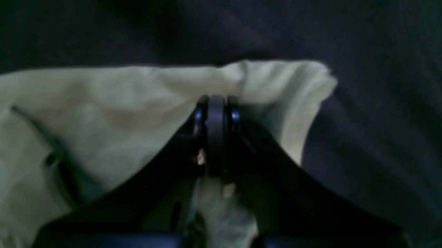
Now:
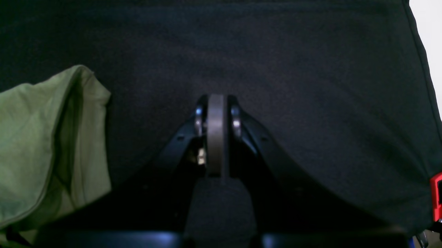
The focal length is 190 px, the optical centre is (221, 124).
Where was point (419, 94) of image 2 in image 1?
out of view
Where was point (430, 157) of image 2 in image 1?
out of view
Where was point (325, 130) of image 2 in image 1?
[403, 156]
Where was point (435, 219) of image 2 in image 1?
out of view
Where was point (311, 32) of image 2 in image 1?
out of view
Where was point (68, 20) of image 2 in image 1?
out of view
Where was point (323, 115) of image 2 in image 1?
[407, 136]
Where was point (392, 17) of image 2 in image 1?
out of view
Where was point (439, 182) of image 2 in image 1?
out of view
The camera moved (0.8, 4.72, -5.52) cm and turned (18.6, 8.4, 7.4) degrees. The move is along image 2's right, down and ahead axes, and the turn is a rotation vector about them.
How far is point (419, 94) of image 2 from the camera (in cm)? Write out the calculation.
Match in image 1: out of view, so can't triangulate
Estimated depth ≈ 21.9 cm
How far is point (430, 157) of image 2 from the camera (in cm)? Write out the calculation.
Match in image 1: out of view, so can't triangulate
Estimated depth ≈ 21.2 cm
